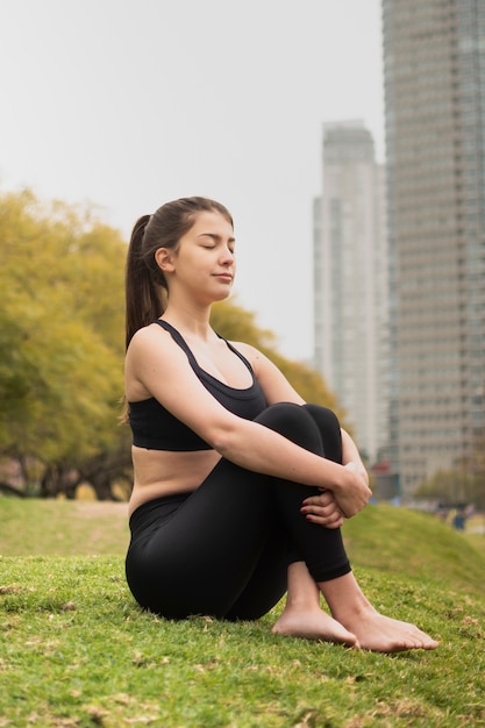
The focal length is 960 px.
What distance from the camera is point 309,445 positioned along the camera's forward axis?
3.40 m

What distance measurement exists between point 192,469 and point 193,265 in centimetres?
82

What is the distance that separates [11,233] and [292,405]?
20284 millimetres

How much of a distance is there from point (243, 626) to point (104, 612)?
53 centimetres

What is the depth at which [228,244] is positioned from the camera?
3967 millimetres

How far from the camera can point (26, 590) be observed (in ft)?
13.4

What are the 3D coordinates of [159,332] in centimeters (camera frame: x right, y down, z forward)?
(-32, -12, 373)

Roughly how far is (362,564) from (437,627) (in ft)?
25.2

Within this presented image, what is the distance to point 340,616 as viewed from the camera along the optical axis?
349 centimetres

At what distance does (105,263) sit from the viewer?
27.5 m

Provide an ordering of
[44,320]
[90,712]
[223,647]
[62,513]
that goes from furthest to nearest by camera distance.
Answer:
[44,320] > [62,513] > [223,647] > [90,712]

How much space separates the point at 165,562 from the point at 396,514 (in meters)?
14.1

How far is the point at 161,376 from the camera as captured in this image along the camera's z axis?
3.55m

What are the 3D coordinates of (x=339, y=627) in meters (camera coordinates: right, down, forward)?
(0.34, 0.93, 3.40)

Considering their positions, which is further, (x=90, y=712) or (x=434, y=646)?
(x=434, y=646)

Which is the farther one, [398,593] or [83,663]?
[398,593]

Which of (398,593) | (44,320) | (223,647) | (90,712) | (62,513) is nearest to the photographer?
(90,712)

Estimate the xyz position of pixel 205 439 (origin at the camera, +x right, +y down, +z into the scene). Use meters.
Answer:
(-0.13, 0.26, 3.40)

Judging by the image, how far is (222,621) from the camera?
11.7ft

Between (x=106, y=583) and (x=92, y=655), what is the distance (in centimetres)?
188

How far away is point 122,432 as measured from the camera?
28.4 m

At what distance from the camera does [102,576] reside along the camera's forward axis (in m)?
5.19

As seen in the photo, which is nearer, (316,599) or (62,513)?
(316,599)
